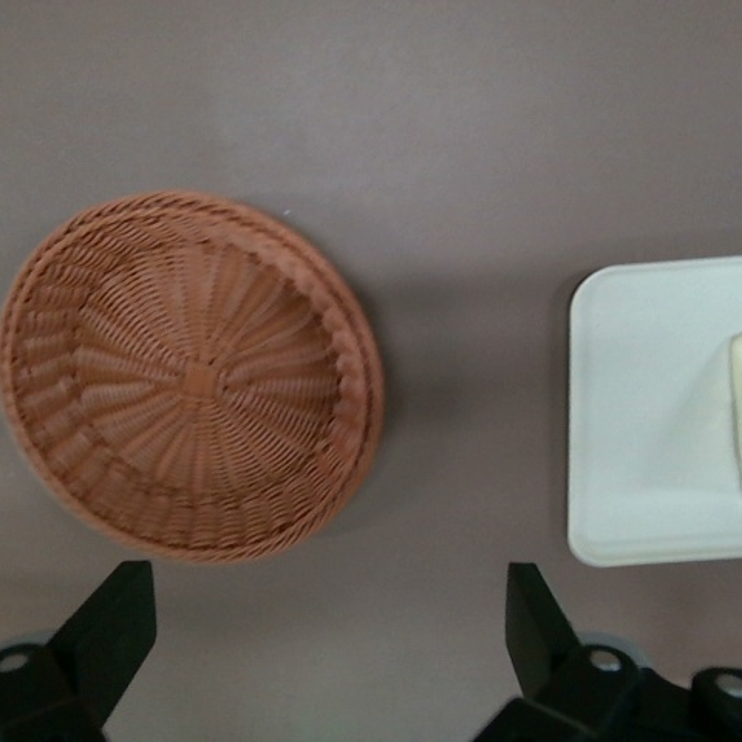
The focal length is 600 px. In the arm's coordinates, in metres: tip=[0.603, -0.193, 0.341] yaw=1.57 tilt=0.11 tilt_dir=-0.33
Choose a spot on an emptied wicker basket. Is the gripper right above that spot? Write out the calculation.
Emptied wicker basket: at (190, 374)
Where the gripper would land: (374, 348)
Error right in the picture: about -0.151 m
Error up in the picture: about -0.030 m
Picture right, in the arm's axes = (cos(yaw), sin(yaw)) = (cos(1.57), sin(1.57)) = (0.001, 1.000)
Picture up, in the arm's axes = (-sin(yaw), cos(yaw)) = (-1.000, 0.001)
Move = error right * picture right + error up * picture up = -0.151 * (0.001, 1.000) + (-0.030) * (-1.000, 0.001) = (0.030, -0.151) m
Target = tip + move = (0.603, -0.193) + (0.030, -0.151) = (0.633, -0.344) m
Length of the move = sqrt(0.030^2 + (-0.151)^2) = 0.154 m
Lined up (within 0.02 m)? 0.154 >= 0.02, so no
